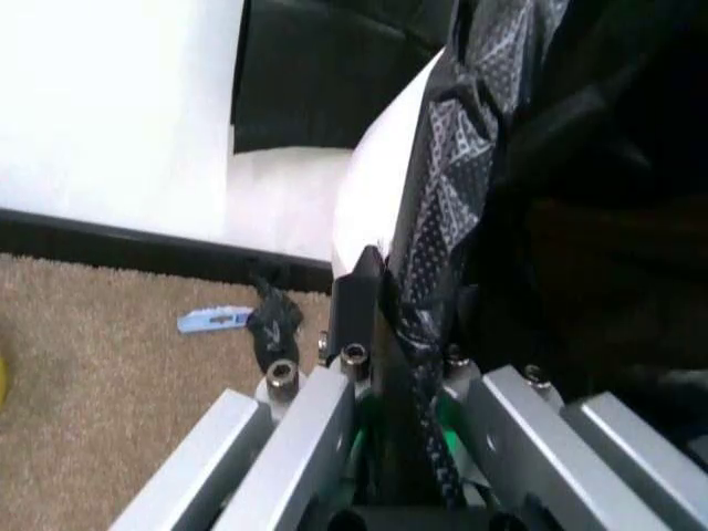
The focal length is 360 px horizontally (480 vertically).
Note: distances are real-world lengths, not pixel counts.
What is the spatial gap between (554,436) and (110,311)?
48.4 cm

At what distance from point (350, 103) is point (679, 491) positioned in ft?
1.167

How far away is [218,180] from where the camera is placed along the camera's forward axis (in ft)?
1.394

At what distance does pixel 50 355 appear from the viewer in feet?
1.233

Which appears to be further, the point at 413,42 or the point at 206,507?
the point at 413,42

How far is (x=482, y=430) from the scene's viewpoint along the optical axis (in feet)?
0.290

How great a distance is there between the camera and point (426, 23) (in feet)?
1.112

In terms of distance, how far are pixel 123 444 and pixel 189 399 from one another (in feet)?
0.235

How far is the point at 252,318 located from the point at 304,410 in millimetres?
446

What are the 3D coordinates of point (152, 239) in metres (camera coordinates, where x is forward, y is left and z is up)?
(0.446, 0.252, 0.026)

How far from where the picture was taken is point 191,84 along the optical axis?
0.351 metres

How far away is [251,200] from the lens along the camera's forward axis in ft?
1.492

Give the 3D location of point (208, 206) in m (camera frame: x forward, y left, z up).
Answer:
(0.443, 0.179, 0.057)

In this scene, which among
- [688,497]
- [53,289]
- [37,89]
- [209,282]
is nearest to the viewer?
[688,497]

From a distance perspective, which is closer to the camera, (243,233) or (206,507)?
(206,507)

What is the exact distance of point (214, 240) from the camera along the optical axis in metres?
0.478

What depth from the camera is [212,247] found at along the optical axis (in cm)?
48.0

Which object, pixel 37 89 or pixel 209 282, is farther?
pixel 209 282

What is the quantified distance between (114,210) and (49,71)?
0.425 ft

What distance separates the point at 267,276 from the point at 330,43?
278 millimetres

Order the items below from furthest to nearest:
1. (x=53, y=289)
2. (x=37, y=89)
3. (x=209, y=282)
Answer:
(x=209, y=282)
(x=53, y=289)
(x=37, y=89)

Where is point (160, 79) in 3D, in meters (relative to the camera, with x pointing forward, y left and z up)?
(0.340, 0.184, 0.135)

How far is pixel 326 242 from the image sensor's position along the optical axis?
532mm
